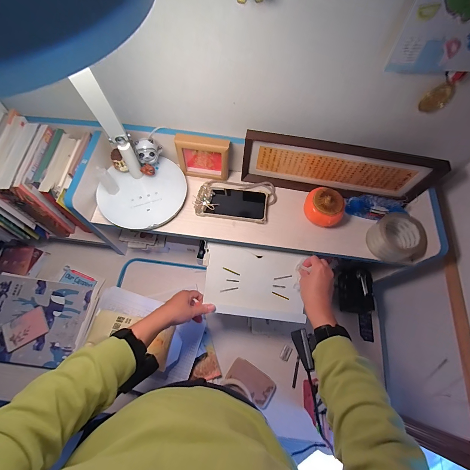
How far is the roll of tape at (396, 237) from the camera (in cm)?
57.2
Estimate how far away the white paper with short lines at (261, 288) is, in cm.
58.8
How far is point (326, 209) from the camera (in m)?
0.557
